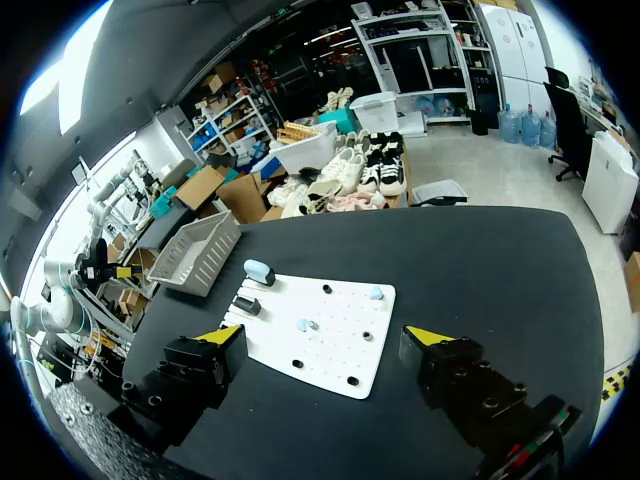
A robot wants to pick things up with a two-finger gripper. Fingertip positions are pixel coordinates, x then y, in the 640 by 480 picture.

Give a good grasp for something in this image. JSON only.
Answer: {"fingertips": [[302, 347], [313, 310]]}

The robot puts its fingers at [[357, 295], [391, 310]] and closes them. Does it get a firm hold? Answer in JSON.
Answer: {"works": false, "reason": "slips"}

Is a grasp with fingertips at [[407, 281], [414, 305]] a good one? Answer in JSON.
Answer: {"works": false, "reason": "misses"}

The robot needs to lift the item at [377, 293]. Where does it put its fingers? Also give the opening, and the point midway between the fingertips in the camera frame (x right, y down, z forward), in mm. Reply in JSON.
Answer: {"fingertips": [[377, 284], [377, 306]], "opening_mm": 35, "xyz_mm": [73, 61, 280]}

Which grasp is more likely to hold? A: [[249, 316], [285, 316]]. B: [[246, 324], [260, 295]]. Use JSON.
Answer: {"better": "B", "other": "finger_hits_object"}

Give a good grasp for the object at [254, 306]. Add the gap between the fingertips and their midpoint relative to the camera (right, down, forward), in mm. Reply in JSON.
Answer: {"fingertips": [[244, 326], [257, 292]], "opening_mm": 70, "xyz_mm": [-130, 103, 349]}

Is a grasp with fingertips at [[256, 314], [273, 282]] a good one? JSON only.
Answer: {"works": false, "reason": "misses"}

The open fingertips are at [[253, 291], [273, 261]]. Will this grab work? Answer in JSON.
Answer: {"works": true}

